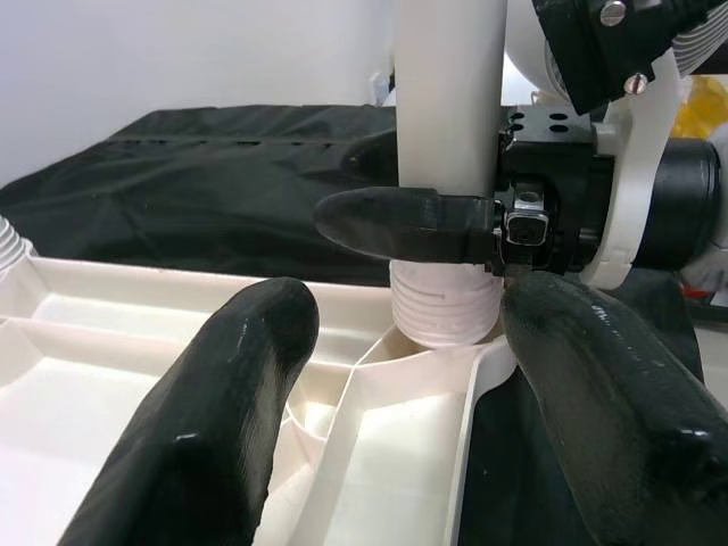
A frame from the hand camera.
Prompt: Does the surface at [519, 167] or the surface at [406, 373] sit farther from the camera?
(A) the surface at [406, 373]
(B) the surface at [519, 167]
Response: (A)

Prompt: What depth would a depth sensor at the camera report for the surface at [5, 372]?
(A) 2.5 centimetres
(B) 5.3 centimetres
(C) 11.3 centimetres
(D) 24.1 centimetres
Response: (D)

Prompt: Seen from the camera, which is farther off, the surface at [6, 357] or the surface at [603, 143]?
(A) the surface at [6, 357]
(B) the surface at [603, 143]
Response: (A)

Prompt: How long would a straight line from the surface at [519, 167] to the surface at [603, 143] be?
(A) 1.6 centimetres
(B) 2.7 centimetres
Response: (B)

Prompt: So how far is the surface at [5, 372] from the surface at [406, 373]?
(A) 45.3 centimetres
(B) 21.3 centimetres
Response: (B)

Prompt: Tell me if the surface at [89, 353] is nearer to the camera than 20 centimetres.
(A) Yes
(B) No
Response: (B)

Prompt: Where along the depth axis is the surface at [115, 372], counting from the camera?
(A) 49.6 centimetres
(B) 23.5 centimetres
Response: (B)

Prompt: What's the distance between the surface at [89, 353] and the surface at [6, 357]?
(A) 4.6 centimetres
(B) 7.8 centimetres
Response: (A)

